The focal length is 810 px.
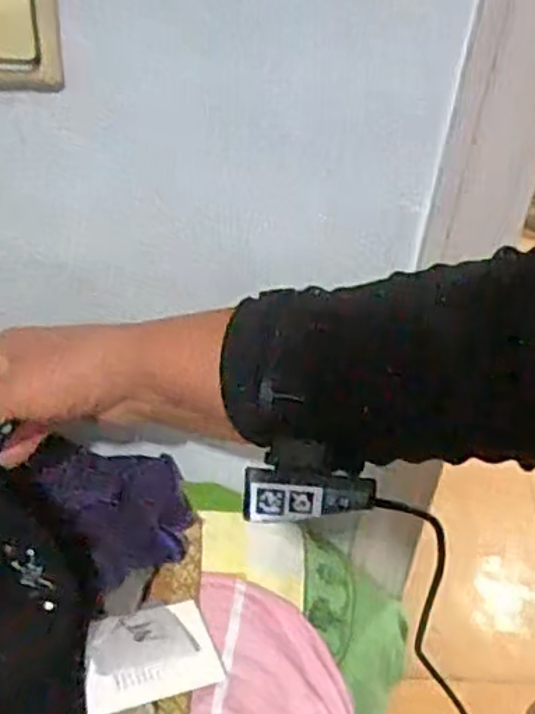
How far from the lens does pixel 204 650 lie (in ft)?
1.89

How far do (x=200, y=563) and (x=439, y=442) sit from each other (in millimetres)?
288

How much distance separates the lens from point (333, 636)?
0.66 metres

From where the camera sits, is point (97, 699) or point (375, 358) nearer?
point (375, 358)

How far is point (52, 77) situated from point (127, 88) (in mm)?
45

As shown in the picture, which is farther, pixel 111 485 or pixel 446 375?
pixel 111 485

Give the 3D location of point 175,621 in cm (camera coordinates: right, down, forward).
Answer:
(-6.8, 19.4, 58.9)

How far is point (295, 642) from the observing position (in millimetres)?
622

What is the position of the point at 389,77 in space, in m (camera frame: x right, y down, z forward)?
(0.070, -0.162, 0.482)

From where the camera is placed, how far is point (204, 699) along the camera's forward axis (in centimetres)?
55.6

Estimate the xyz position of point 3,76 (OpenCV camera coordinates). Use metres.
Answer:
(-0.151, -0.160, 0.464)

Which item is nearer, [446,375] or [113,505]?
[446,375]

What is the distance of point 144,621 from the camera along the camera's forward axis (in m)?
0.58

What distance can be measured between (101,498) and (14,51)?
31.2cm

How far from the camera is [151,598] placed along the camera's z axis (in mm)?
606

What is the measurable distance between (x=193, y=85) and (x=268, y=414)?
0.21 meters

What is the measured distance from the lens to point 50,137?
49.8cm

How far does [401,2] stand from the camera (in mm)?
441

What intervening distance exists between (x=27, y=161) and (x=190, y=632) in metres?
0.35

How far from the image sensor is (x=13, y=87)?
0.47m

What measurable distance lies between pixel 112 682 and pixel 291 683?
5.49 inches

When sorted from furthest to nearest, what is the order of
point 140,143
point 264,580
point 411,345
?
point 264,580, point 140,143, point 411,345

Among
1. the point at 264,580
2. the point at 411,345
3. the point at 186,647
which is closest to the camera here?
the point at 411,345
